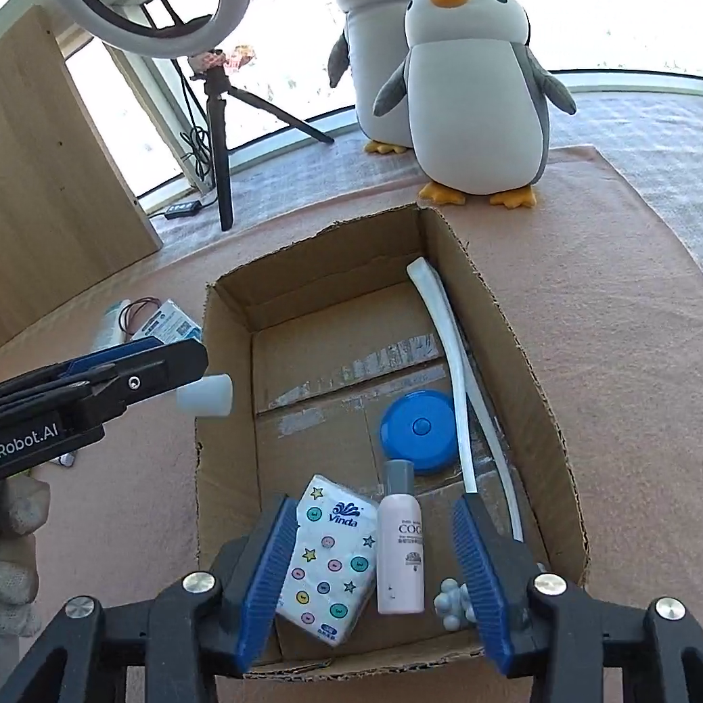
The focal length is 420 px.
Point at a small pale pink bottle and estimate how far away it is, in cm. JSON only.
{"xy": [398, 572], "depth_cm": 16.9}
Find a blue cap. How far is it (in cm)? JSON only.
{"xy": [417, 428], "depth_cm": 23.5}
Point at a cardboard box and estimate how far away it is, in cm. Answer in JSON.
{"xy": [320, 331], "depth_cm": 30.8}
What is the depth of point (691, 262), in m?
0.25
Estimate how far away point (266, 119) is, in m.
0.49
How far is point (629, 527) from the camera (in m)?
0.19
